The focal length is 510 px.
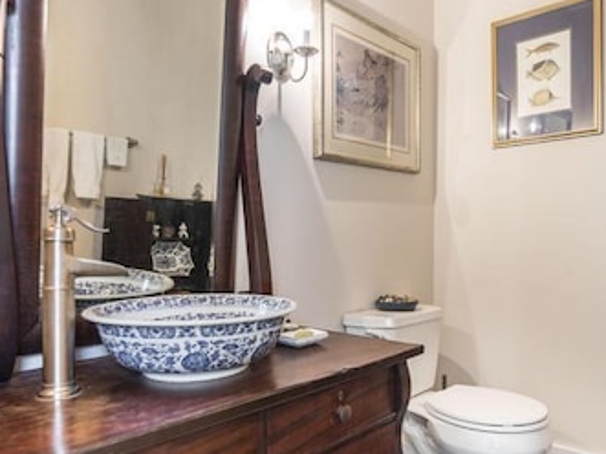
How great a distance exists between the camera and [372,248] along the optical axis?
2.23m

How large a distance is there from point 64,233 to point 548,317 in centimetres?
200

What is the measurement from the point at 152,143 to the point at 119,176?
138 mm

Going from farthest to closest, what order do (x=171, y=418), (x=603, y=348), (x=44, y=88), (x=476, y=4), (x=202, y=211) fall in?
(x=476, y=4), (x=603, y=348), (x=202, y=211), (x=44, y=88), (x=171, y=418)

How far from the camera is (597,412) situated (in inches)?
81.0

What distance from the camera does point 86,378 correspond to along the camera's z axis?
45.4 inches

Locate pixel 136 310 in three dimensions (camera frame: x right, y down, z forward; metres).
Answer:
(-0.38, 0.20, 1.27)

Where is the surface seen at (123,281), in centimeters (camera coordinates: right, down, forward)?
(-44, 14, 138)

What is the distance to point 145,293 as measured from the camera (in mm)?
1410

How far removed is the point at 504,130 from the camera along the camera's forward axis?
93.4 inches

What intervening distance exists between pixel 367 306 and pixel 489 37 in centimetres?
145

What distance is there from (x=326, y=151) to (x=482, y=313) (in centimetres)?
116

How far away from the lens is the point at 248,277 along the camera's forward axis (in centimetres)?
171

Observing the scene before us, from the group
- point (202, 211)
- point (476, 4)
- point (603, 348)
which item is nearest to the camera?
point (202, 211)

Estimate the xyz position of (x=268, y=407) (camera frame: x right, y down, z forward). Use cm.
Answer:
(-6, 36, 104)

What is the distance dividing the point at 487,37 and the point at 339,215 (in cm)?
122

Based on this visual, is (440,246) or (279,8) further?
(440,246)

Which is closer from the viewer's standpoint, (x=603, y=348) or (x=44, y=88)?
(x=44, y=88)

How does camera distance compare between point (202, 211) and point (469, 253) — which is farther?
point (469, 253)

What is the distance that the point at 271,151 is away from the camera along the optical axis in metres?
1.83

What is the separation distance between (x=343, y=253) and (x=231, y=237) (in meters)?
0.61

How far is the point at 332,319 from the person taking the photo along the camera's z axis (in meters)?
2.04

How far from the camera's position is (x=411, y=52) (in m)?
2.45
